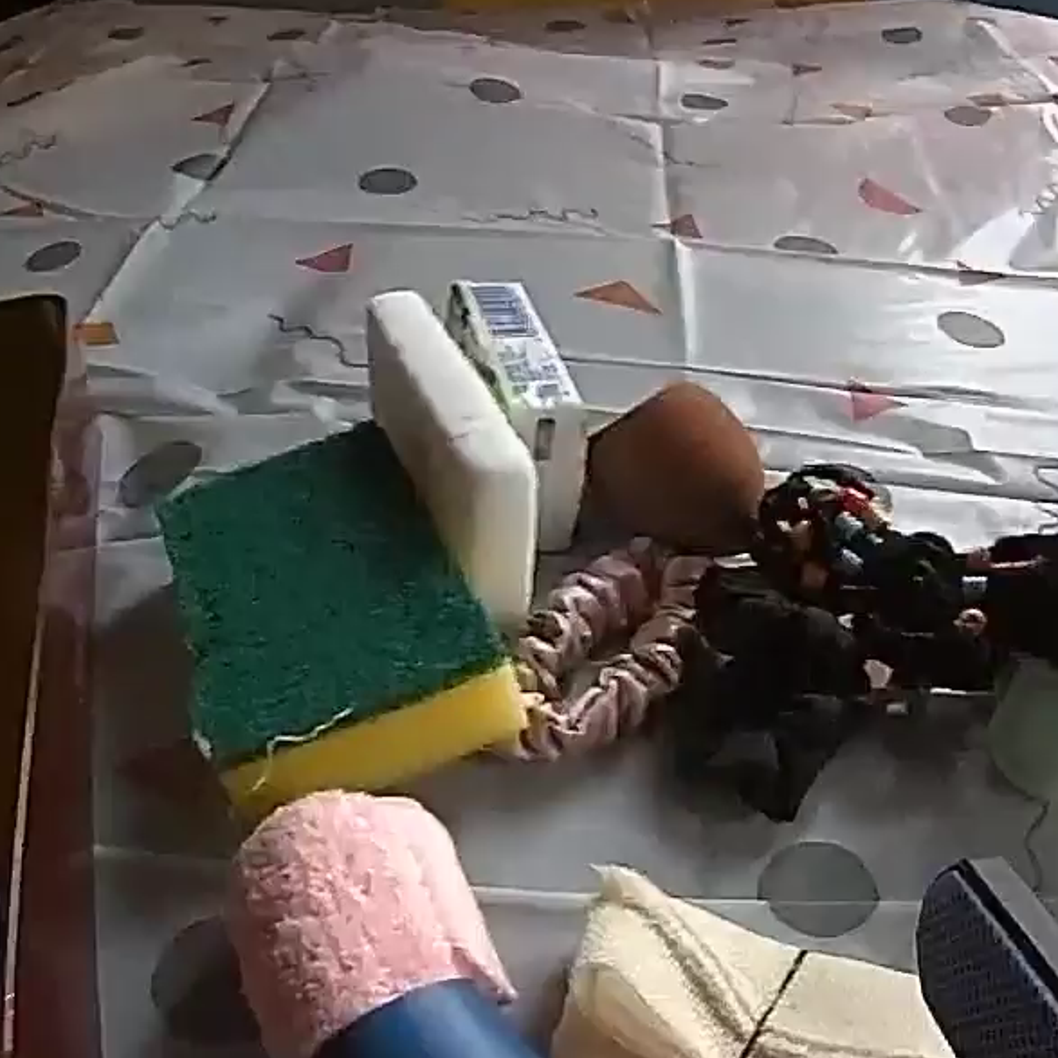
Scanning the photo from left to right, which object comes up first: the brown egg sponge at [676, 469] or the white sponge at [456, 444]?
The white sponge.
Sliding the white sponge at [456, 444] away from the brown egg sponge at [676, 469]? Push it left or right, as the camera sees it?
Left.
